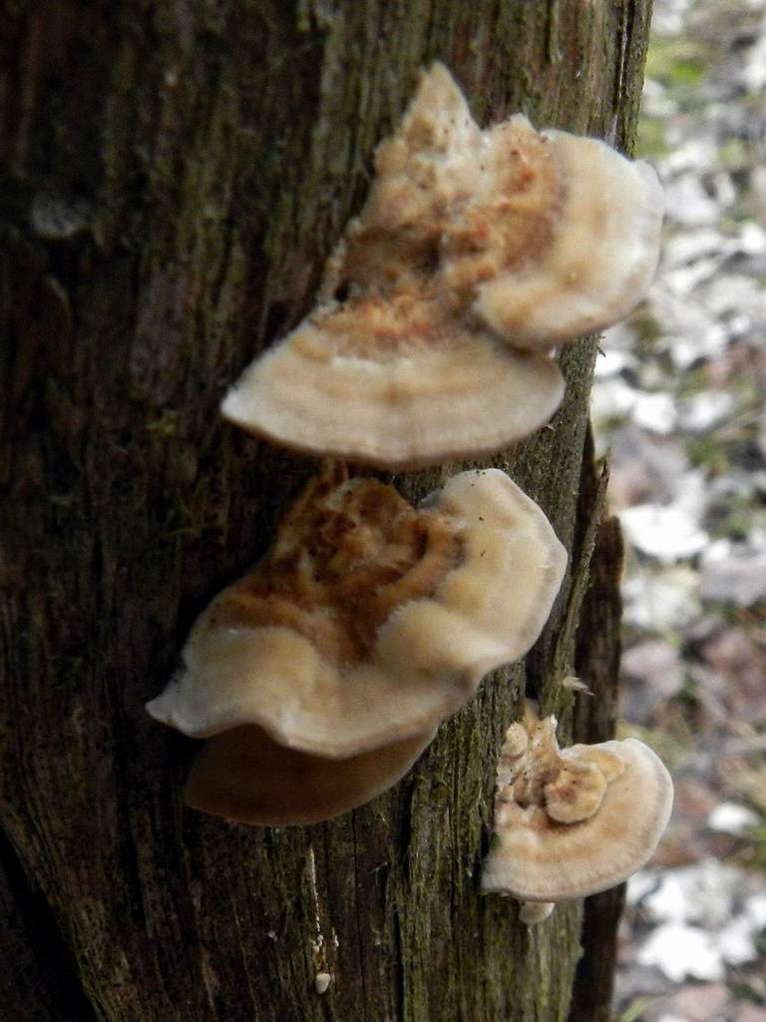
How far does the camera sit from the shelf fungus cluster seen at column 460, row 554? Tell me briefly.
Looks like 21.4 centimetres.
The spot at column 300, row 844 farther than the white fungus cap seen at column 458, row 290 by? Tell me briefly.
4.4 centimetres, approximately.
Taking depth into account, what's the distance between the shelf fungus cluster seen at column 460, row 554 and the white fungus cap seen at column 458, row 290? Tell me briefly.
About 4.0 centimetres.
